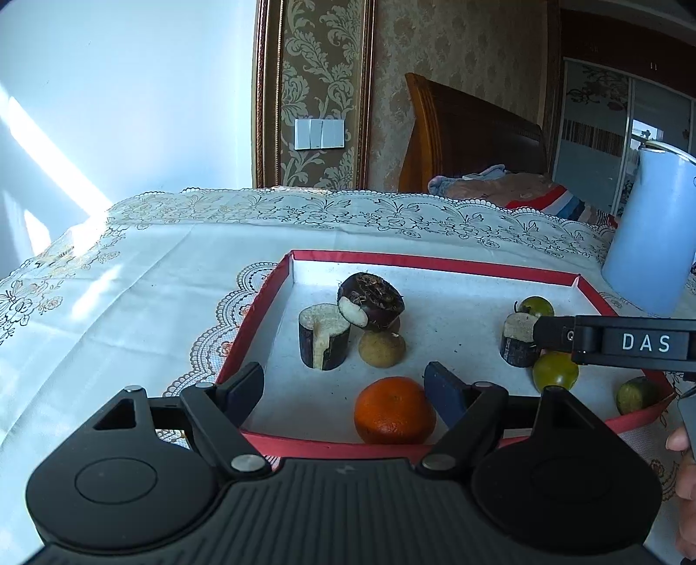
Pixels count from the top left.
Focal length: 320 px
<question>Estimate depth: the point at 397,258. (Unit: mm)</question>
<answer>approximately 296 millimeters</answer>
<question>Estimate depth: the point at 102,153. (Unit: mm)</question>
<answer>approximately 562 millimeters</answer>
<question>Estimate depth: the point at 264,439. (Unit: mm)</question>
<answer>approximately 132 millimeters</answer>
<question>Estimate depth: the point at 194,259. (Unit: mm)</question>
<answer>approximately 341 millimeters</answer>
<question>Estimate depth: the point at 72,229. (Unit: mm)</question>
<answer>approximately 419 millimeters</answer>
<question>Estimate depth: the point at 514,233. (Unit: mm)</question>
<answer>approximately 496 millimeters</answer>
